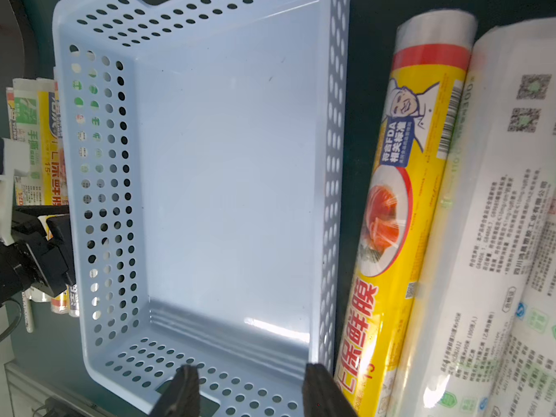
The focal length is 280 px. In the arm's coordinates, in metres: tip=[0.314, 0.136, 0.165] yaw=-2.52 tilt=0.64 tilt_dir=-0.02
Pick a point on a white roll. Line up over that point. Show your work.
White roll: at (532, 61)
Spot straight below the gripper: (335, 289)
Gap right in the picture: about 0.088 m
Gap up in the picture: about 0.121 m
Picture right, in the arm's axes = (cos(yaw), sin(yaw)) = (cos(-2.52), sin(-2.52)) = (-0.813, -0.582)
Picture up, in the arm's axes = (-sin(yaw), cos(yaw)) = (0.582, -0.813)
Move = gap right * picture right + gap up * picture up = 0.088 * (-0.813, -0.582) + 0.121 * (0.582, -0.813) = (-0.001, -0.150) m
Goal = tip + move = (0.314, 0.136) + (-0.001, -0.150) = (0.313, -0.014) m
Distance to move = sqrt((-0.001)^2 + (-0.150)^2) = 0.150 m
Lined up before moving (within 0.02 m)? 0.150 >= 0.02, so no
